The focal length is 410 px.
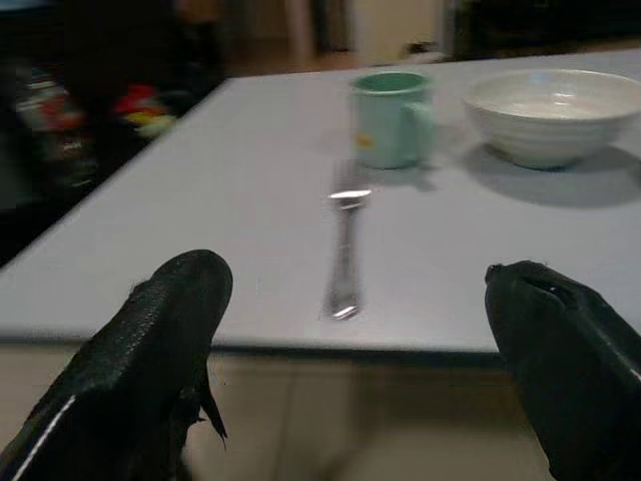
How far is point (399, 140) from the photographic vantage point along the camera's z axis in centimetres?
39.8

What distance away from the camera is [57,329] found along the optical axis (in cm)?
28.0

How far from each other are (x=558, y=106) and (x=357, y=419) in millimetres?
714

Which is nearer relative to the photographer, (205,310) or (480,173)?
(205,310)

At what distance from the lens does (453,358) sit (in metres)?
0.232

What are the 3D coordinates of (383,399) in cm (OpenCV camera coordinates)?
(13.2, 34.7, 91.0)

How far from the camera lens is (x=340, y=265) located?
1.002 ft

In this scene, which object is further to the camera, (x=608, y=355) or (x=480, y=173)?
(x=480, y=173)

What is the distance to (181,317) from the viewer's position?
0.239 feet

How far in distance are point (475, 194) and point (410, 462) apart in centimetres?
65.3

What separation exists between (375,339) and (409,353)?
0.070ft

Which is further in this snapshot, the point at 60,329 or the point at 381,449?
the point at 381,449

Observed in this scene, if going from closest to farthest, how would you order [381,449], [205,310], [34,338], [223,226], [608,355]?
[608,355], [205,310], [34,338], [223,226], [381,449]

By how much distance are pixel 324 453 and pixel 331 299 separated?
0.685 metres

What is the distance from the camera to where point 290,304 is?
0.278 m

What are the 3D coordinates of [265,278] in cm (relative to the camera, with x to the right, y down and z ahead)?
(-4.2, 2.6, 30.2)

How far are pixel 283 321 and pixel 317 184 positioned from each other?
18.2 centimetres

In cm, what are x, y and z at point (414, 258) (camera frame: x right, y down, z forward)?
(6.7, 1.1, 30.4)

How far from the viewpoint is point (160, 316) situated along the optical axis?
0.068m

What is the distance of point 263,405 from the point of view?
3.048 feet

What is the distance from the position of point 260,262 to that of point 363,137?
17.5cm

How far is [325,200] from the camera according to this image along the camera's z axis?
384 millimetres

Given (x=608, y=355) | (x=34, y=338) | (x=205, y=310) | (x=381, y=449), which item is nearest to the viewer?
(x=608, y=355)
